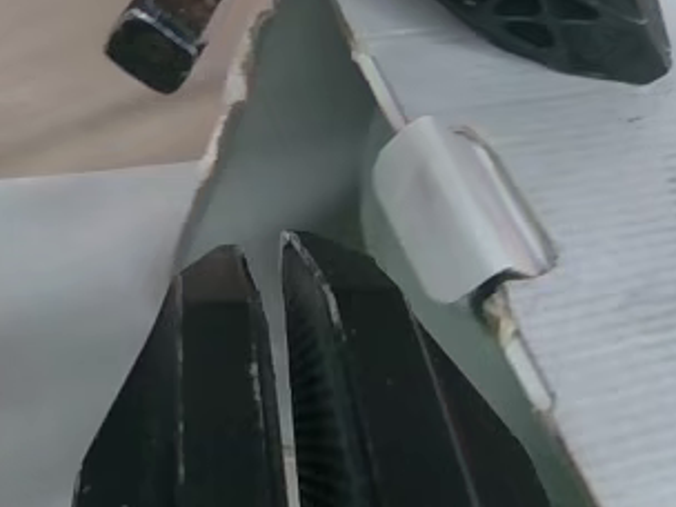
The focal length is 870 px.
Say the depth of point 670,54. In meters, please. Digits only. 0.165
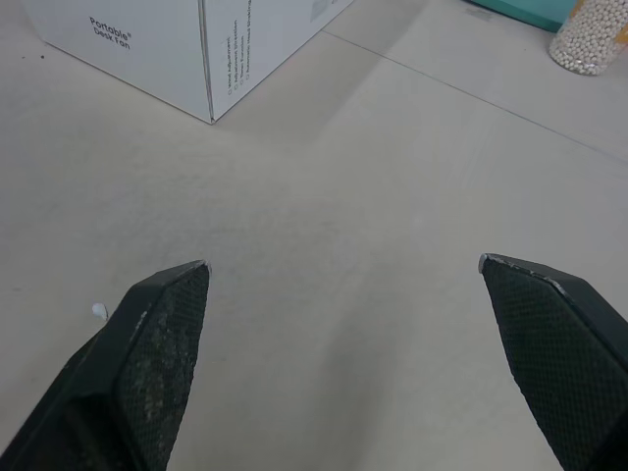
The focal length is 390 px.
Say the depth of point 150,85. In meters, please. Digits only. 0.256
